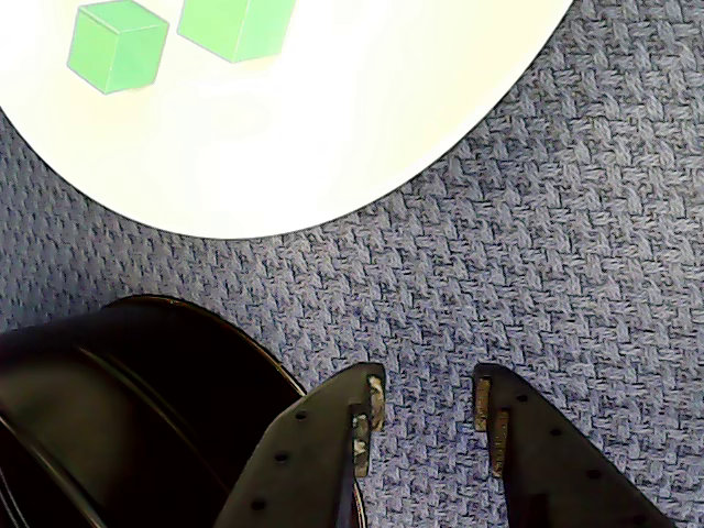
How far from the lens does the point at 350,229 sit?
0.180m

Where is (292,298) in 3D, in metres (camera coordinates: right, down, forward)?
(-0.034, 0.012, 0.193)

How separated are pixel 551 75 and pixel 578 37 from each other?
1.3 cm

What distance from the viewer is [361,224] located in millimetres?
179

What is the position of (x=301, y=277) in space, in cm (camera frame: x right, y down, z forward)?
(-3.0, 0.5, 19.0)

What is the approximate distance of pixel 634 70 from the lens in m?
0.134

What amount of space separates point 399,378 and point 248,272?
61 millimetres

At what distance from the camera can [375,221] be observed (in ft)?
0.579

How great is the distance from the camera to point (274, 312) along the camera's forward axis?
19.6 centimetres

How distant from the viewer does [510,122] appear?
15.2cm

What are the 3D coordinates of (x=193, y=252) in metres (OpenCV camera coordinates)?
(-0.071, -0.003, 0.202)

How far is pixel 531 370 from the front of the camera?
167 millimetres

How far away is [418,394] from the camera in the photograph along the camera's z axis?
185 mm

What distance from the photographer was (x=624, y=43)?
0.134 meters
